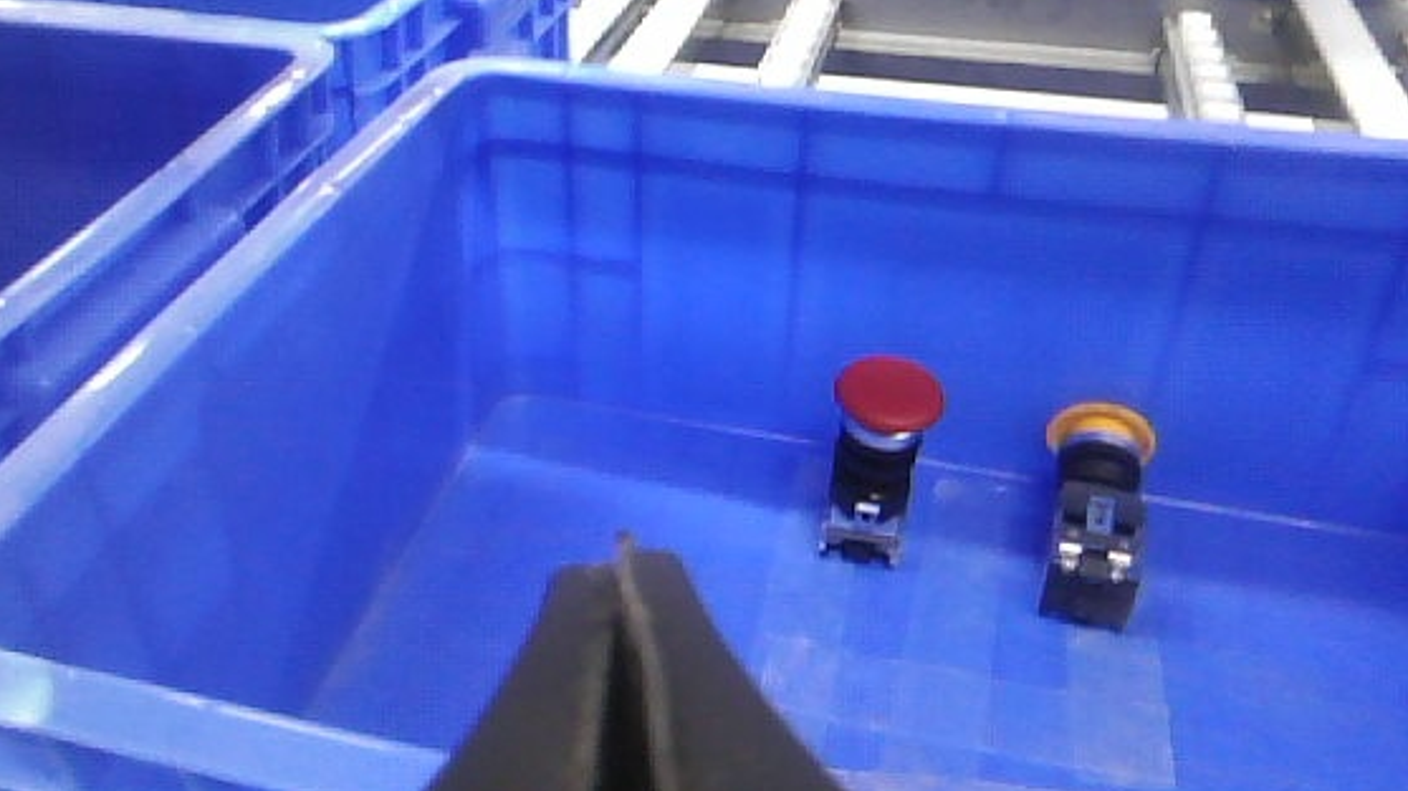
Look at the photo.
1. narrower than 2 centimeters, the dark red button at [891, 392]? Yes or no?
no
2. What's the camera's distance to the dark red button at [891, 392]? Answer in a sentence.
By my estimate, the dark red button at [891, 392] is 42.7 centimeters from the camera.
